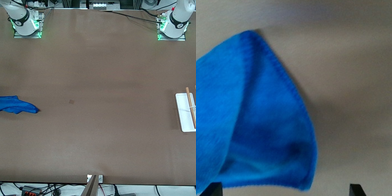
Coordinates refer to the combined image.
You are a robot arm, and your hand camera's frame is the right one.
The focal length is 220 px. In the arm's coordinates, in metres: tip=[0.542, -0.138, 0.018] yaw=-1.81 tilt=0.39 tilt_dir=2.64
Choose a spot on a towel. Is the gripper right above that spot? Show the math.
Towel: pixel (223, 137)
Where the gripper would land: (289, 182)
Gap right in the picture ≈ -0.040 m
Gap up in the picture ≈ 0.047 m
Picture right, in the arm's axes = (cos(yaw), sin(yaw)) = (cos(-1.81), sin(-1.81)) = (-0.237, -0.972)
Picture up, in the arm's axes = (-sin(yaw), cos(yaw)) = (0.972, -0.237)
Move = gap right × picture right + gap up × picture up = -0.040 × (-0.237, -0.972) + 0.047 × (0.972, -0.237) = (0.055, 0.028) m
Target = tip + move = (0.542, -0.138) + (0.055, 0.028) = (0.597, -0.110) m
Length of the move = √(0.055² + 0.028²) = 0.062 m
Lined up (within 0.02 m)? 0.062 ≥ 0.02, so no
